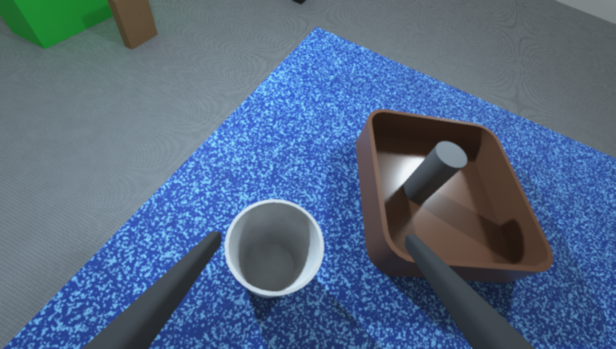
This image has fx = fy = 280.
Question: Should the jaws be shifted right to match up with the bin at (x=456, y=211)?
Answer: yes

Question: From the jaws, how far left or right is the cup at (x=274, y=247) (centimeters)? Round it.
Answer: left 4 centimeters

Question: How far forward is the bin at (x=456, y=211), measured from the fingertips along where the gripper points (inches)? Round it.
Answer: approximately 9 inches

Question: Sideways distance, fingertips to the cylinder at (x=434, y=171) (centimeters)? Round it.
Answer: right 14 centimeters

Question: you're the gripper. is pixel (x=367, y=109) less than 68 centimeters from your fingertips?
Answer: yes

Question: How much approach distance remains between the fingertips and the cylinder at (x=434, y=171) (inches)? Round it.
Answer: approximately 7 inches

